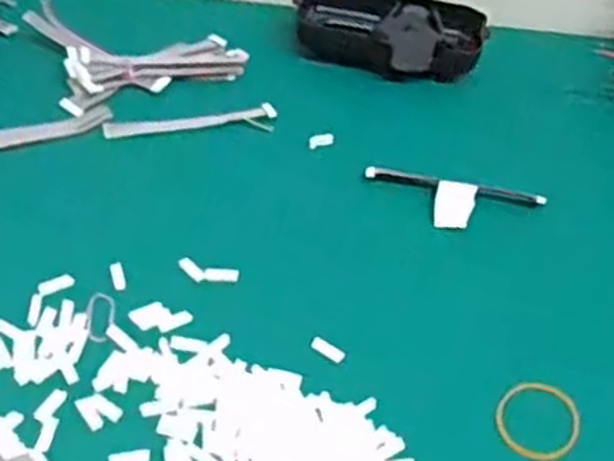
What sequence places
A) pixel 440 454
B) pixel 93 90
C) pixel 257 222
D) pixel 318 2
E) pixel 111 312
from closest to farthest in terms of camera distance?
pixel 440 454
pixel 111 312
pixel 257 222
pixel 93 90
pixel 318 2

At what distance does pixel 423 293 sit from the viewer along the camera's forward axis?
15.80 inches

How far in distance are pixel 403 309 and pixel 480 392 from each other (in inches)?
2.01

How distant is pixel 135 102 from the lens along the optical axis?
0.48 meters

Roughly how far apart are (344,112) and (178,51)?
103 mm

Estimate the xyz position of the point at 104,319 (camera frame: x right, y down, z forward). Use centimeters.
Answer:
(-8.3, 3.6, 37.5)

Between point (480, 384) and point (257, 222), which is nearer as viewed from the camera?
point (480, 384)

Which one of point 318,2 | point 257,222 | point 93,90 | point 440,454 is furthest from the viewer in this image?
point 318,2

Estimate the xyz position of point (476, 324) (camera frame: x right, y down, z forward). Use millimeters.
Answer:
(74, 41, 392)

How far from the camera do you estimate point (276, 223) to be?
0.43 metres

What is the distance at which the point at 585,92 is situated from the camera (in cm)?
50.9

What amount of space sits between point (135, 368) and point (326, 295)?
88 millimetres

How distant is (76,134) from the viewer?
46.6 centimetres

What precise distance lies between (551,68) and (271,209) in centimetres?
19.6

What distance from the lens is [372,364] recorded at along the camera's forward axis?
1.213 ft

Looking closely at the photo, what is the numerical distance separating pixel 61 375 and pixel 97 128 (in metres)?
0.16

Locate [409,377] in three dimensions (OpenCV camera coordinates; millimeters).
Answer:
(41, 59, 367)

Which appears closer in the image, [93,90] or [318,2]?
[93,90]

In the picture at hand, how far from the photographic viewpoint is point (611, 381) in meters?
0.37

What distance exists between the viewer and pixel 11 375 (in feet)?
1.15

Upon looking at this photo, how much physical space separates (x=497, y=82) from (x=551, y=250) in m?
0.13

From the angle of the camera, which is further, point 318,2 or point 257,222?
point 318,2

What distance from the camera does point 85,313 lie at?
1.235 feet
